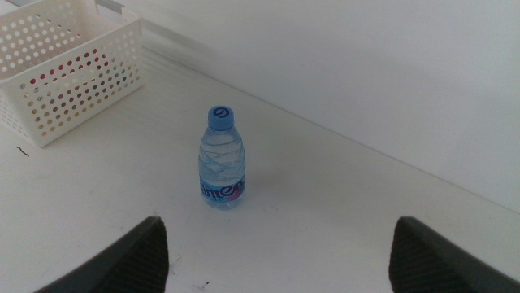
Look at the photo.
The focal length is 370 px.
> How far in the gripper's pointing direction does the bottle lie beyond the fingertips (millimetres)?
335 millimetres
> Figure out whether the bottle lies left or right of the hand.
left
